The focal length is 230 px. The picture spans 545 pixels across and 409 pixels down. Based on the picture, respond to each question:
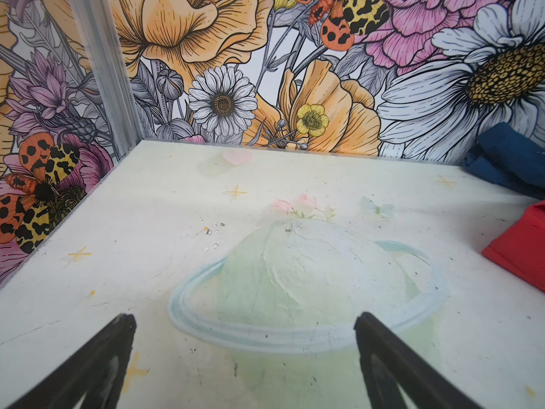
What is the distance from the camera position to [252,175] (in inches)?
14.27

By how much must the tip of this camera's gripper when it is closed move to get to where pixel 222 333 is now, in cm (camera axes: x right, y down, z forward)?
(-3.1, 5.4, 9.8)

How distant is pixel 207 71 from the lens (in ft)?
1.261

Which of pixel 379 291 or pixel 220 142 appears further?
pixel 220 142

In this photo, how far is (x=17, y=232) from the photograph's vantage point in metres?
0.249

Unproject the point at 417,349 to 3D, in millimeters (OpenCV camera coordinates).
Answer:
(117, 111, 207)

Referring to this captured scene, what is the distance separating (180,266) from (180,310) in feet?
0.146

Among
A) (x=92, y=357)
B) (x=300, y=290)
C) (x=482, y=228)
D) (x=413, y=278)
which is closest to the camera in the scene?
(x=92, y=357)

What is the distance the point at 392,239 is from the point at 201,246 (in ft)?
0.736

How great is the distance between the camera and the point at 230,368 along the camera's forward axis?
17.7 centimetres

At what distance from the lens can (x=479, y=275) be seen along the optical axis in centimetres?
26.9

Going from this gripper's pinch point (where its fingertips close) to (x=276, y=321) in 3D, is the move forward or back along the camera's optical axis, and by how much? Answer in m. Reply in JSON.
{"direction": "forward", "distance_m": 0.112}

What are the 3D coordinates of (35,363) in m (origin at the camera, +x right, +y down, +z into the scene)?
(-0.181, 0.114, 0.158)

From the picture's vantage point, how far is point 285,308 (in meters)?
0.216

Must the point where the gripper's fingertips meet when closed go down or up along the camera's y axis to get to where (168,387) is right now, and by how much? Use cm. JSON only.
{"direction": "down", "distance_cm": 7.6}

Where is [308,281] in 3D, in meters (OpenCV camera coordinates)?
(0.034, 0.072, 0.239)

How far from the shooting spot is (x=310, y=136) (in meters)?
0.454

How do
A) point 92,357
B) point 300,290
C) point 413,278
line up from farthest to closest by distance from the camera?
point 413,278 > point 300,290 > point 92,357

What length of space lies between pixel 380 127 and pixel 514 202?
0.207 meters

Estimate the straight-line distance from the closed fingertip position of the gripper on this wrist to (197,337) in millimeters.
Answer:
120

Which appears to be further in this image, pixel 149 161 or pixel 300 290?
pixel 149 161

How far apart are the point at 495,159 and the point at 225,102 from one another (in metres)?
0.451

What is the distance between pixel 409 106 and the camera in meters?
0.417

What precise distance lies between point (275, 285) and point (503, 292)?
22.3 cm

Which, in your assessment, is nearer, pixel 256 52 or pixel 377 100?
pixel 256 52

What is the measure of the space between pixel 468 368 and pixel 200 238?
0.840 ft

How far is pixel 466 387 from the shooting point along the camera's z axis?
0.192 meters
